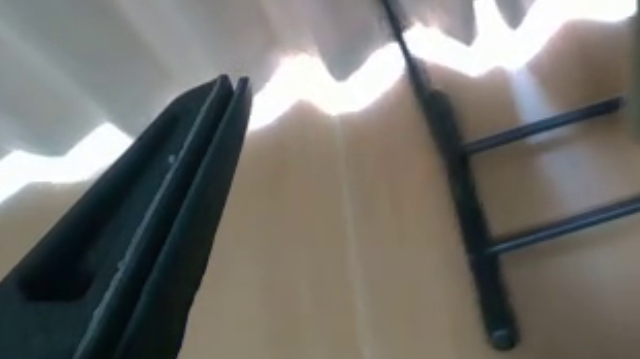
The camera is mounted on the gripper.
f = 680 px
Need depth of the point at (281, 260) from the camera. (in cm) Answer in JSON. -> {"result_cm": 96}
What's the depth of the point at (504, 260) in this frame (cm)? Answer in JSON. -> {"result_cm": 83}
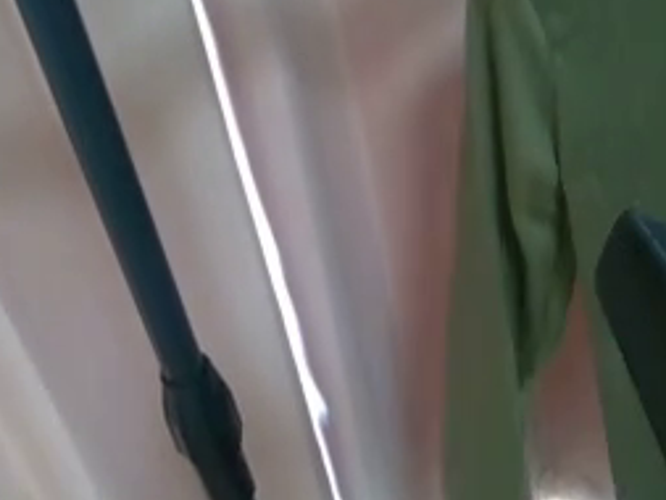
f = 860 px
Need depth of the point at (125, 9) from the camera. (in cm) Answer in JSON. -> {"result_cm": 59}
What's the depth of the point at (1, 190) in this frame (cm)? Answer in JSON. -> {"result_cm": 64}
